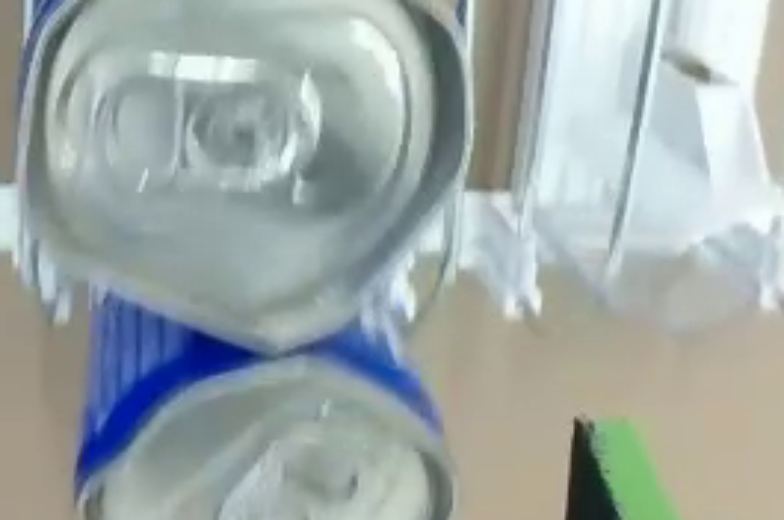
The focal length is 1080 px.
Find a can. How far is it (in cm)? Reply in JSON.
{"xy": [247, 122], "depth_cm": 12.1}
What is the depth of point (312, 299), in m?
0.127
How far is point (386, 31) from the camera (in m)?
0.120
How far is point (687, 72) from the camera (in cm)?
26.4
